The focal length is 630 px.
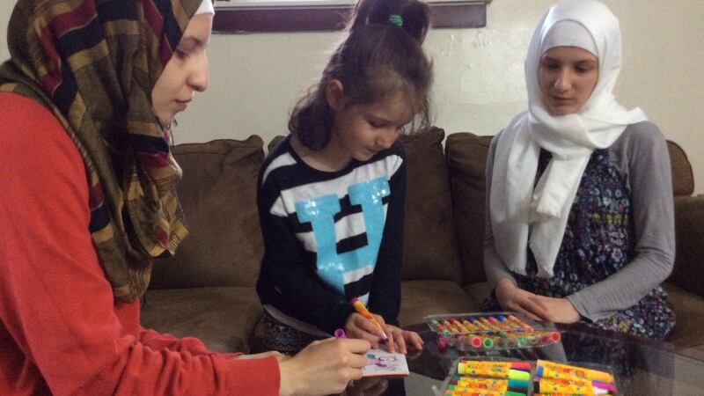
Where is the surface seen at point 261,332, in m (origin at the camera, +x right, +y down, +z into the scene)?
(-0.24, 0.36, 1.70)

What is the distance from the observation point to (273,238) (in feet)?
4.37

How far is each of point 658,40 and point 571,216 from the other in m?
1.25

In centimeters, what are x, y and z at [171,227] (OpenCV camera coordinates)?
(-27, 4, 94)

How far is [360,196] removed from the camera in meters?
1.37

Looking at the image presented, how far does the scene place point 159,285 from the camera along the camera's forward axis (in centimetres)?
206

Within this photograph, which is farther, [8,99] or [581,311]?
[581,311]

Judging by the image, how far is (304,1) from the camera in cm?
235

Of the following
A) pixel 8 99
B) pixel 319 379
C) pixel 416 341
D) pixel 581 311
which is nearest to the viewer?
pixel 8 99

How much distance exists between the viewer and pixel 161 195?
0.84 metres

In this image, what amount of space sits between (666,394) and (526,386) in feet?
0.77

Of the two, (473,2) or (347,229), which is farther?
(473,2)

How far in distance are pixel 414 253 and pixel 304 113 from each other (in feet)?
2.82

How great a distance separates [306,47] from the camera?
2.35 metres

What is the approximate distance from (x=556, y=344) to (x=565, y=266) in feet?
1.20

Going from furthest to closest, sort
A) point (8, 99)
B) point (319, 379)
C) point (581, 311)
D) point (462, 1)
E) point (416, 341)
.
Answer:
point (462, 1) → point (581, 311) → point (416, 341) → point (319, 379) → point (8, 99)

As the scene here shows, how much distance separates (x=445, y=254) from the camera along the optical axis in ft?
6.89

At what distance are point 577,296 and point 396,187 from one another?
1.51 ft

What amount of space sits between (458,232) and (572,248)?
0.73 m

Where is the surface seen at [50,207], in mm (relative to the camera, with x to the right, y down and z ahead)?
(-315, 10, 657)

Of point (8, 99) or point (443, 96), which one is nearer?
point (8, 99)

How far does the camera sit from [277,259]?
1.33 m

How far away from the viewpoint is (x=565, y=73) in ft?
4.68
